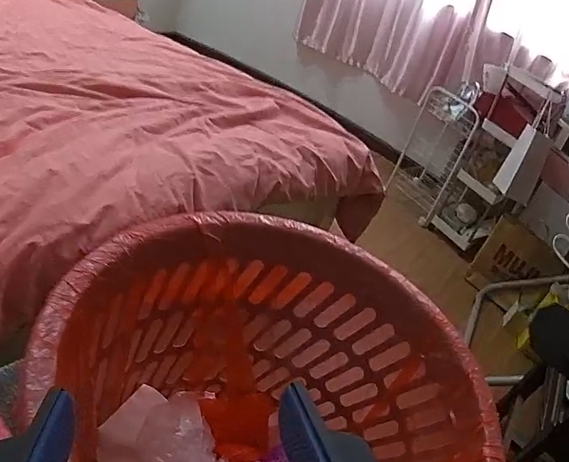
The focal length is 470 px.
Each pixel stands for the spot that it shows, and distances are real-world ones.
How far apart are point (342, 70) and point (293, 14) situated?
1.458 ft

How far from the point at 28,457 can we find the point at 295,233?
0.271 meters

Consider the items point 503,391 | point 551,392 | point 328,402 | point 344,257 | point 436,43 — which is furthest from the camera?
point 436,43

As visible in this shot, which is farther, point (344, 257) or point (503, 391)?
point (503, 391)

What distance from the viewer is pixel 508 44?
186.6 cm

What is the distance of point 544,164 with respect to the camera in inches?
61.72

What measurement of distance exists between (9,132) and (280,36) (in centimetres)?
214.1

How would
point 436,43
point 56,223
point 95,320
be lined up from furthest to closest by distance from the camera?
point 436,43 → point 56,223 → point 95,320

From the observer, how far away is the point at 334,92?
254.6 cm

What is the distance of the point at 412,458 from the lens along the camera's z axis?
0.992ft

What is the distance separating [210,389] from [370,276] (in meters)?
0.184

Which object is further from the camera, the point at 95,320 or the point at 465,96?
the point at 465,96

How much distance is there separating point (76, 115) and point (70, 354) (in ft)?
2.571

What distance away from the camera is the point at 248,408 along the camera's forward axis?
407 mm

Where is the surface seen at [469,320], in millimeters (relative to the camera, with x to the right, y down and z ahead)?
(664, 293, 1558)

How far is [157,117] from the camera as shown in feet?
3.084

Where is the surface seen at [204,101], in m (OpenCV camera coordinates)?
(-0.184, -0.316, 1.106)

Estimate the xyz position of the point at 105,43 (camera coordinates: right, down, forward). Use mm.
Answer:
(-528, -603, 1323)

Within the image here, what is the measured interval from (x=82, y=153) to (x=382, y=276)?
59.0 centimetres

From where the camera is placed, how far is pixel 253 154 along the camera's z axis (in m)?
0.923

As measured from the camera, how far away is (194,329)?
363mm

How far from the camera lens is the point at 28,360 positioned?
0.618 feet

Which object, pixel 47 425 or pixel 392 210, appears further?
pixel 392 210
